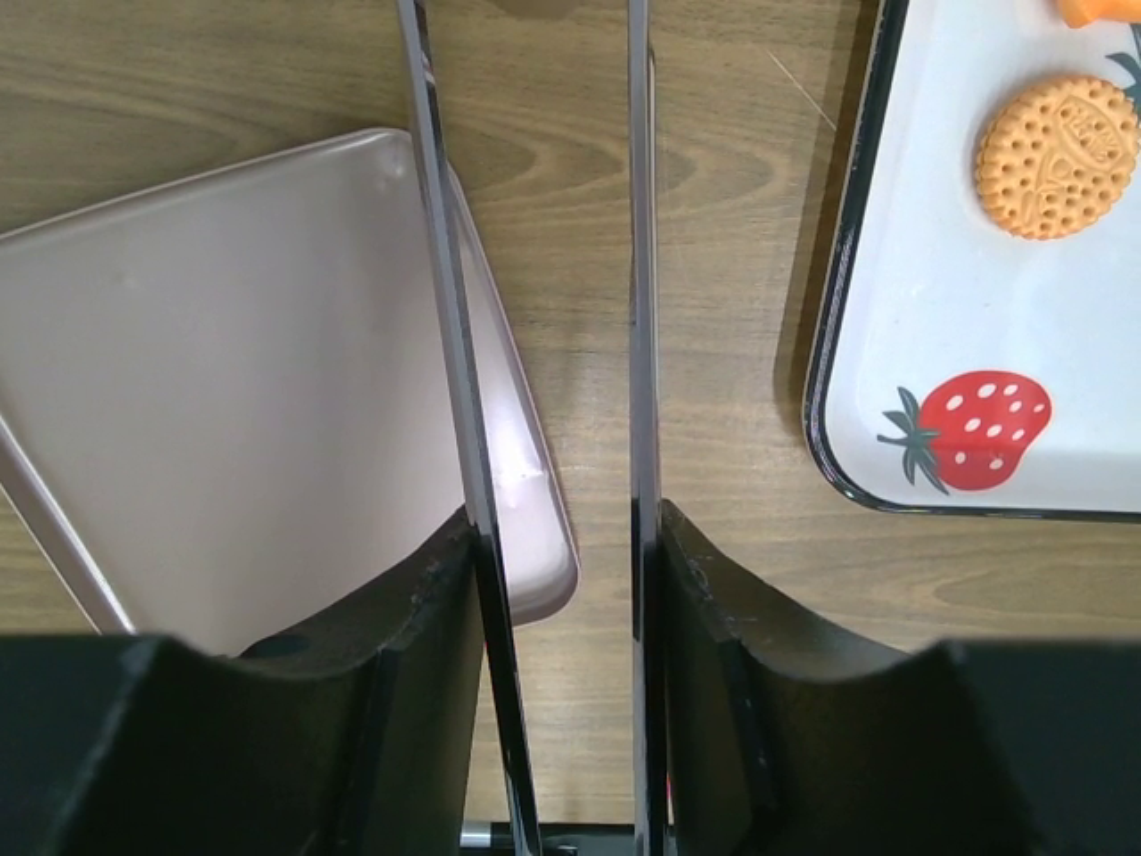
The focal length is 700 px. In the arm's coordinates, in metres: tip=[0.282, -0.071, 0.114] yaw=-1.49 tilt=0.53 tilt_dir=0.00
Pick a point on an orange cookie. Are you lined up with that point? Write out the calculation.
Orange cookie: at (1059, 147)
Going straight down, the gripper lands at: (557, 379)
Gap right in the image ~ 0.157 m
Gap up in the image ~ 0.076 m
Image right, in the arm's axes = (cos(yaw), sin(yaw)) = (cos(-1.49), sin(-1.49)) = (0.081, -0.997)
Image up, in the arm's axes = (-sin(yaw), cos(yaw)) = (0.997, 0.081)
Move = gap right * image right + gap up * image up = 0.157 * (0.081, -0.997) + 0.076 * (0.997, 0.081) = (0.088, -0.150) m
Goal = tip + move = (0.282, -0.071) + (0.088, -0.150) = (0.370, -0.221) m
Distance to move = sqrt(0.088**2 + (-0.150)**2) = 0.174 m
Lined up (within 0.02 m)? 0.174 >= 0.02, so no
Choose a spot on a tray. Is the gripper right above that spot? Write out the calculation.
Tray: at (227, 437)
Going straight down, the gripper lands at: (557, 379)
Gap right in the image ~ -0.120 m
Gap up in the image ~ -0.019 m
Image right, in the arm's axes = (cos(yaw), sin(yaw)) = (cos(-1.49), sin(-1.49)) = (0.081, -0.997)
Image up, in the arm's axes = (-sin(yaw), cos(yaw)) = (0.997, 0.081)
Move = gap right * image right + gap up * image up = -0.120 * (0.081, -0.997) + (-0.019) * (0.997, 0.081) = (-0.029, 0.118) m
Goal = tip + move = (0.282, -0.071) + (-0.029, 0.118) = (0.253, 0.047) m
Distance to move = sqrt((-0.029)**2 + 0.118**2) = 0.122 m
Lined up (within 0.02 m)? 0.122 >= 0.02, so no
